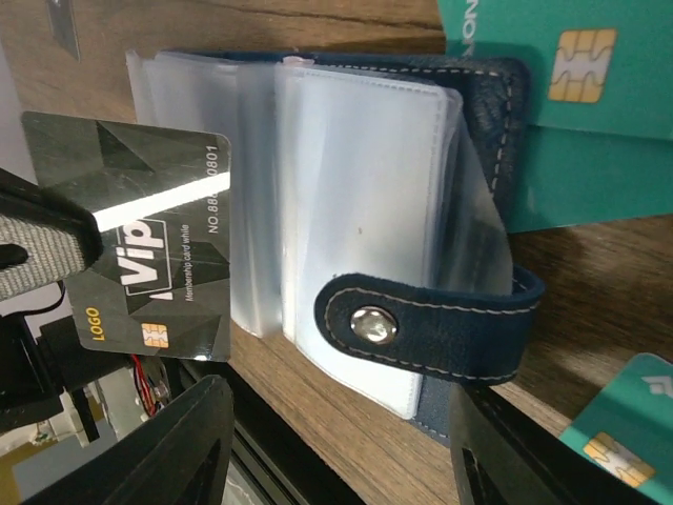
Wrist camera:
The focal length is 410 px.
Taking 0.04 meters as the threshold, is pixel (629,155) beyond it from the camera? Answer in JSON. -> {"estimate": true}
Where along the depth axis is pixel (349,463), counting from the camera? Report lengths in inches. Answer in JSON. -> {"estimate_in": 6.8}
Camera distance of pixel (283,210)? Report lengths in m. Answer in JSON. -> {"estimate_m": 0.129}
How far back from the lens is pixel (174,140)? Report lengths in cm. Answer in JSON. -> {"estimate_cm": 10.9}
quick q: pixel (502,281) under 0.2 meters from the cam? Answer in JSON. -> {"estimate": true}
